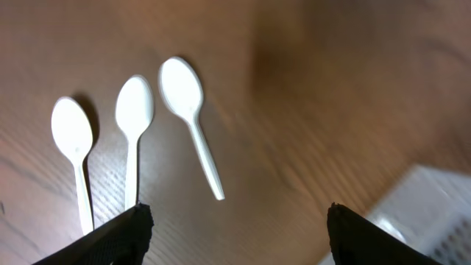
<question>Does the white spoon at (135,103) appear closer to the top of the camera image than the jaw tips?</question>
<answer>Yes.</answer>
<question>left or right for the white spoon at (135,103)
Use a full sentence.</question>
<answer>Compared with the jaws, the white spoon at (135,103) is off to the left.</answer>
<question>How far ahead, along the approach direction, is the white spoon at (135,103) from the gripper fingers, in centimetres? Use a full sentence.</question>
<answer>Along the tool axis, the white spoon at (135,103) sits beyond the tool tip by 17 cm.</answer>
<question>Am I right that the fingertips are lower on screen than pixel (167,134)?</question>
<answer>Yes.</answer>
